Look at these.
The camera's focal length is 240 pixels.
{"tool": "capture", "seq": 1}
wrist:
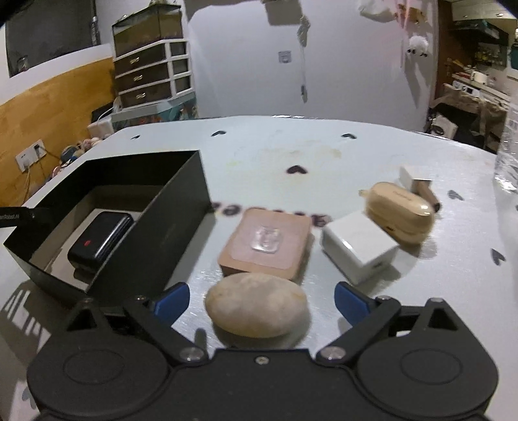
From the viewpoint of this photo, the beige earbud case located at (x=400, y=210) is 19.0 centimetres away.
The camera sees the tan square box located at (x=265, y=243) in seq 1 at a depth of 19.8 centimetres.
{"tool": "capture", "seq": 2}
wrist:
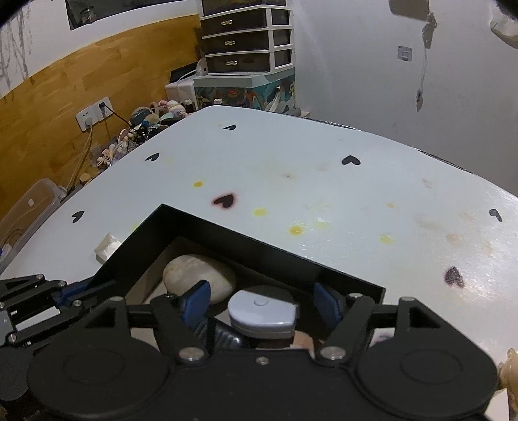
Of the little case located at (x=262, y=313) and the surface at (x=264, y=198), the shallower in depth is the little case located at (x=262, y=313).
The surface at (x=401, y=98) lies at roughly 72.2 centimetres from the camera.
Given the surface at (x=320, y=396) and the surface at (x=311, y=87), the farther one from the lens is the surface at (x=311, y=87).
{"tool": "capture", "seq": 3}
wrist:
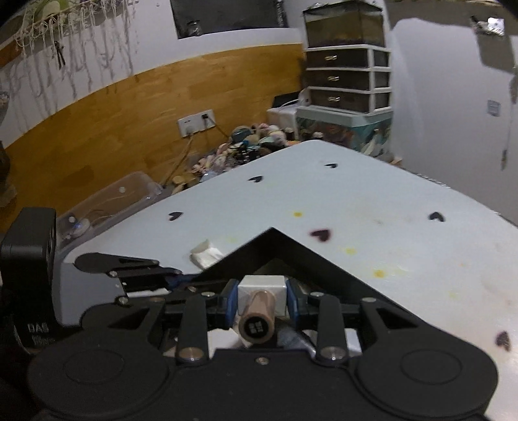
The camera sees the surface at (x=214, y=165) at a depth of 97.4 centimetres.
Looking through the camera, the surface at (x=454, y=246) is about 25.8 centimetres away.
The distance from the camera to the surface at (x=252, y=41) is 93.1 centimetres.
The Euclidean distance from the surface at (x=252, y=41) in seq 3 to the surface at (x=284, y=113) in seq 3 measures 42.1 centimetres.
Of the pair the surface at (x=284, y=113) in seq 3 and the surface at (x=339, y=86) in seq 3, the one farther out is the surface at (x=284, y=113) in seq 3.
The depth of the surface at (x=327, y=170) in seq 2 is 32.7 centimetres.
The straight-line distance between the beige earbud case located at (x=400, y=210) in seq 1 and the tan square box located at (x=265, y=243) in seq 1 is 12.3 centimetres.
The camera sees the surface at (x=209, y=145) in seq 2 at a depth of 41.0 centimetres.
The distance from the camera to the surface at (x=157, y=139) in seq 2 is 46.5 centimetres.
